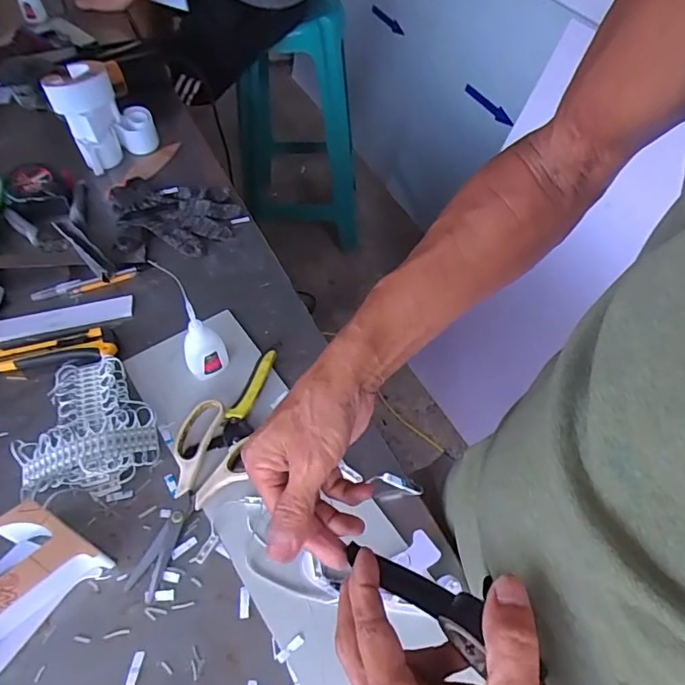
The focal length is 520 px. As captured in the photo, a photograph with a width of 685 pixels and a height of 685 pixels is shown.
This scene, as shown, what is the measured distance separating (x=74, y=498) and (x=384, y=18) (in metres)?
1.852

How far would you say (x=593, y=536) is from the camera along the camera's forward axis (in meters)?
0.241

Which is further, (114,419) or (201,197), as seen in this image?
(201,197)

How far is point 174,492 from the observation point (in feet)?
1.669

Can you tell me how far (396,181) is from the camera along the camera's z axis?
1962mm

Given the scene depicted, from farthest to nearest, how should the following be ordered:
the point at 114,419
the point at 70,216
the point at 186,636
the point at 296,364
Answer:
the point at 70,216
the point at 296,364
the point at 114,419
the point at 186,636

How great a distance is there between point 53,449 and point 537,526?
0.448 meters

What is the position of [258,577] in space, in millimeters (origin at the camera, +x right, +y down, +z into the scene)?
(-76, 212, 467)

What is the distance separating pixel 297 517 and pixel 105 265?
0.495 meters

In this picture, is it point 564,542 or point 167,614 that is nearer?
point 564,542

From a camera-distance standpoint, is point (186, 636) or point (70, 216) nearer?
point (186, 636)

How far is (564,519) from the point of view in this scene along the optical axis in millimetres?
259

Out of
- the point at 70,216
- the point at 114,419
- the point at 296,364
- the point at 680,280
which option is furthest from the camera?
the point at 70,216

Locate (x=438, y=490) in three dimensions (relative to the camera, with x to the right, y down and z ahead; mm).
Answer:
(101, 155, 542)

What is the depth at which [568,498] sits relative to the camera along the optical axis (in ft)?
0.841

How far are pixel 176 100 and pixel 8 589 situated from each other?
83.5cm

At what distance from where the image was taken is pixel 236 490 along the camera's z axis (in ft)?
1.649

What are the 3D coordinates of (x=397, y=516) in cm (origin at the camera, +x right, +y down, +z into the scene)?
(5.2, 16.7, 49.5)

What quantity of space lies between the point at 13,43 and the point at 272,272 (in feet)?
2.391

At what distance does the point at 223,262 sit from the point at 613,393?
0.545 meters

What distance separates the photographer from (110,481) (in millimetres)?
510

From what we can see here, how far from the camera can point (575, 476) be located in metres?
0.264

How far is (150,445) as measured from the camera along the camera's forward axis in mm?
525
